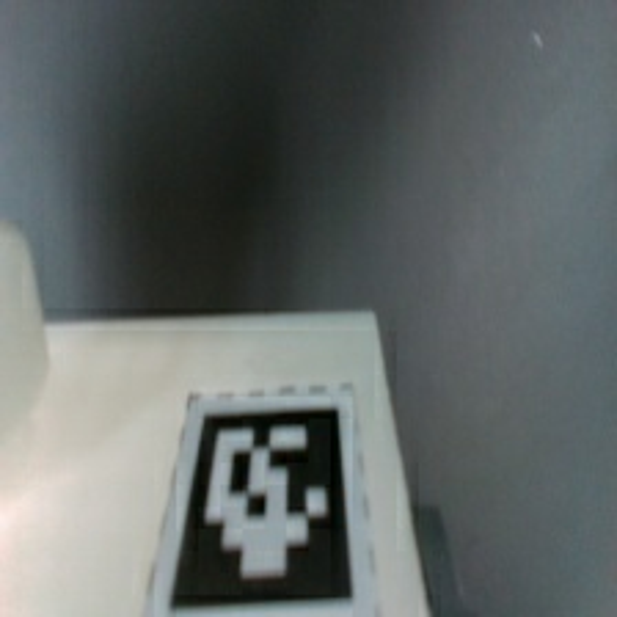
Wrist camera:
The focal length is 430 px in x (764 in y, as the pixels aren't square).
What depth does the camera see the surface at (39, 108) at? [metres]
Close to 0.111 m.
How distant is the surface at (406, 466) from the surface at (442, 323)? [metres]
The distance is about 0.031 m.
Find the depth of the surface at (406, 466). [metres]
Maybe 0.146 m.
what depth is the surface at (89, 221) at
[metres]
0.119 m or so.
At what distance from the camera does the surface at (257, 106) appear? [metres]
Roughly 0.114 m.
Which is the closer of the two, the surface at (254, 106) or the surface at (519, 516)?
The surface at (254, 106) sits closer.
